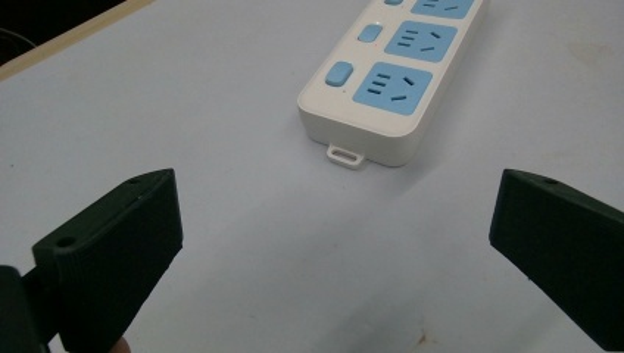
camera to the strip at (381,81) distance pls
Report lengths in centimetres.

17.8 centimeters

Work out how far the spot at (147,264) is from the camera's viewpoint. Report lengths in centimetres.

7.6 centimeters

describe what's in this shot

A white power strip with blue sockets and switches lies on a pale tabletop, with two dark gripper jaws at the left and right edges.

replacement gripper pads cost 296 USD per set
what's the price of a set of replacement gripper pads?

296 USD

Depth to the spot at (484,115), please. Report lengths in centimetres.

18.7 centimeters

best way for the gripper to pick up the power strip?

Close the jaws across its narrow width on the white sides and lift gently, watching for any cord attached out of view.

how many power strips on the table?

just one

